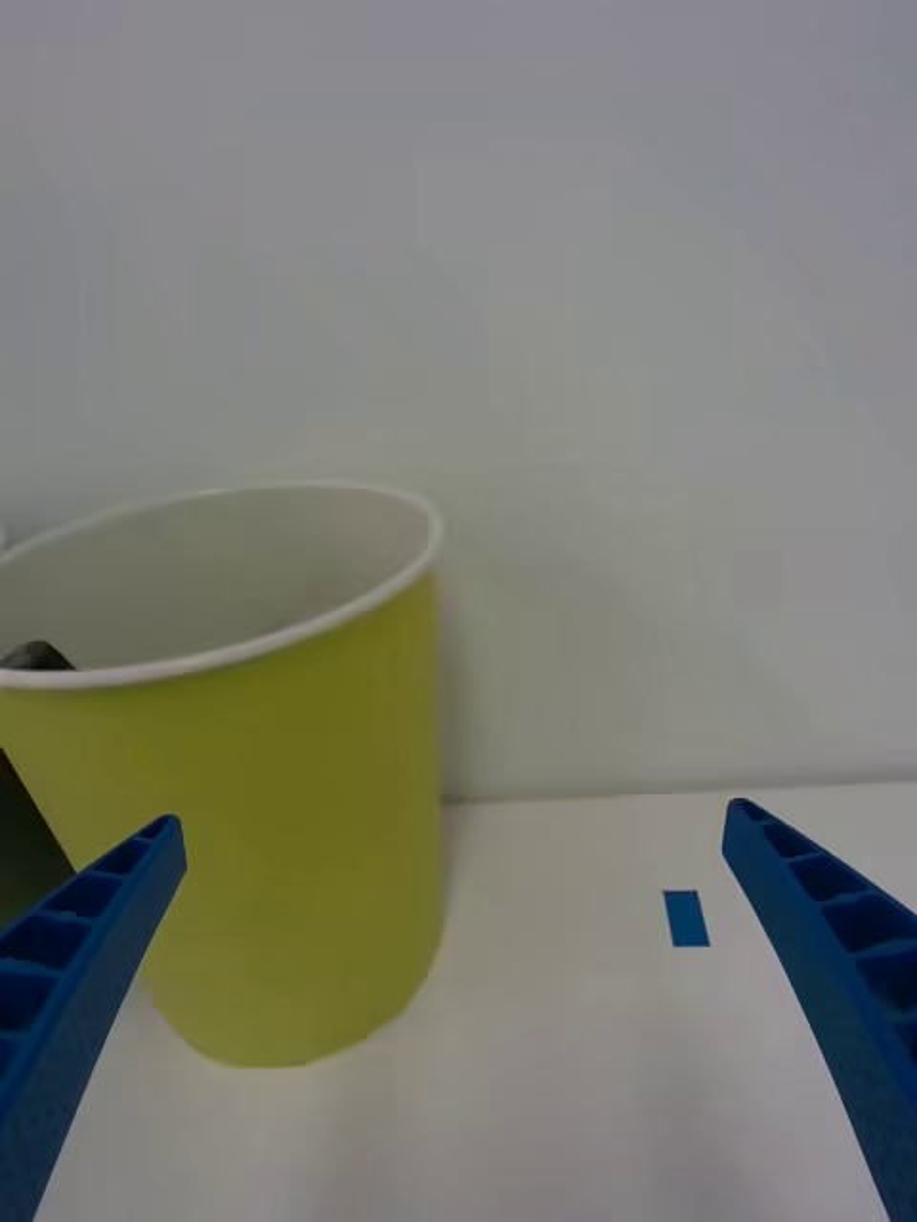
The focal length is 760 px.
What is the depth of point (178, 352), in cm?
37.9
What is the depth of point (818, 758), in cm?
47.8
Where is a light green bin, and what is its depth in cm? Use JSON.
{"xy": [256, 802], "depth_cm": 26.8}
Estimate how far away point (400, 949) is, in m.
0.360
